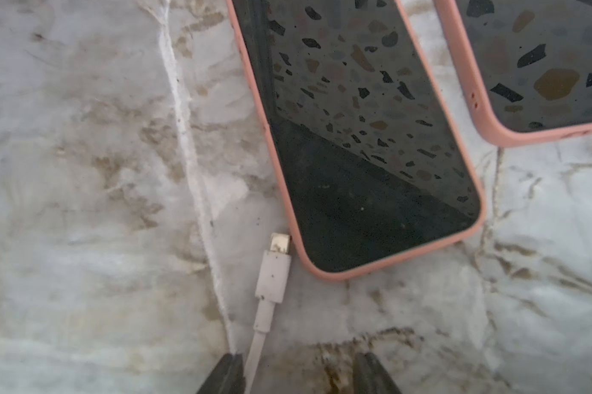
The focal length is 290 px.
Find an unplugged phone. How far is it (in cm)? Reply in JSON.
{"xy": [379, 185], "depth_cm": 10.9}
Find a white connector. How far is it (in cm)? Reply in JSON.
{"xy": [273, 274], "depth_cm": 10.8}
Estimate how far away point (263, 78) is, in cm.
11.8
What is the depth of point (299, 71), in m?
0.119
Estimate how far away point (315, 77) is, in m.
0.119
